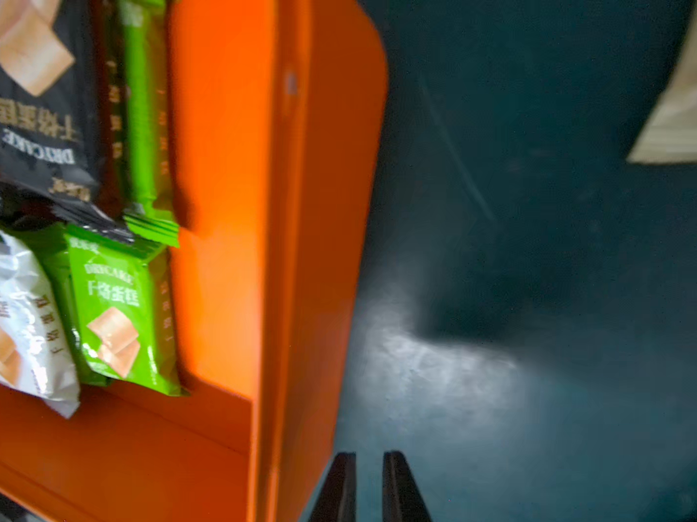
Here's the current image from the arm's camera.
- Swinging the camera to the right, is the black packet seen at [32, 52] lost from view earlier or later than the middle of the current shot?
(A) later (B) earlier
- B
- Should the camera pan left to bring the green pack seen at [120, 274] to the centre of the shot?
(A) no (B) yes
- B
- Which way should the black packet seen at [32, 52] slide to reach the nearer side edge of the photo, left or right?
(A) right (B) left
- B
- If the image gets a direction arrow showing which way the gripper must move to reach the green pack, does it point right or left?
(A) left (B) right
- A
